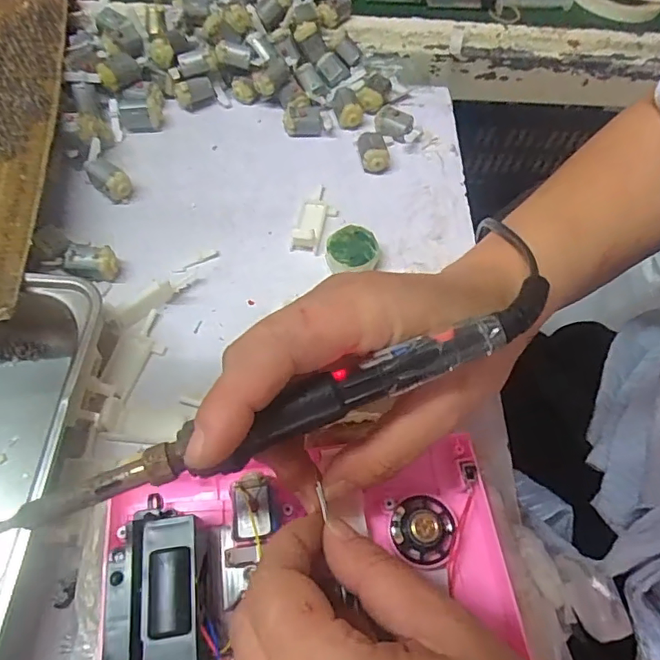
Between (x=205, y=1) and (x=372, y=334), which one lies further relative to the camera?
(x=205, y=1)

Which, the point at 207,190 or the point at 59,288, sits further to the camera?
the point at 207,190

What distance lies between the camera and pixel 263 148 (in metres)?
0.386

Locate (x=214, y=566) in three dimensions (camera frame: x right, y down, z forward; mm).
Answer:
(-48, 98, 214)

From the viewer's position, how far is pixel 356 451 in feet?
0.636

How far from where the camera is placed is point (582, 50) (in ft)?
1.468

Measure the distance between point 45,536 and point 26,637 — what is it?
0.139ft

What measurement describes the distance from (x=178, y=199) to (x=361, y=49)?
0.682 feet

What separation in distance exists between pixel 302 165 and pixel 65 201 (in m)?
0.165

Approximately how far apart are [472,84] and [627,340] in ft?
0.836

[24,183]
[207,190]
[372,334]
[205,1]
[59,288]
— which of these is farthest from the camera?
[205,1]

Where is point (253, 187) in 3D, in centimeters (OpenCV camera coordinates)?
(-5.4, -10.0, 36.3)

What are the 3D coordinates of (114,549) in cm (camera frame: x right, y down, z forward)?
(-8.5, 8.6, 20.4)

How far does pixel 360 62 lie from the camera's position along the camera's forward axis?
1.369ft

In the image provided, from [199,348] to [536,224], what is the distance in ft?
0.643

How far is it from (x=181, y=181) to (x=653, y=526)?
13.36 inches

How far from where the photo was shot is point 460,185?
37.9 centimetres

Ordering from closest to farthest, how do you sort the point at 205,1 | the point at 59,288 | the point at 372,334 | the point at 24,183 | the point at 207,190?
the point at 372,334 → the point at 59,288 → the point at 24,183 → the point at 207,190 → the point at 205,1

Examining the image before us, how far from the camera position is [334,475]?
0.196 m

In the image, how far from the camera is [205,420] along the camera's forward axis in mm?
152

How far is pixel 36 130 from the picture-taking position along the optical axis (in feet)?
1.057

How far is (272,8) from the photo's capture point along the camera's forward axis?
409mm

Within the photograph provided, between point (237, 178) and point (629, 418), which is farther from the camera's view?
point (237, 178)
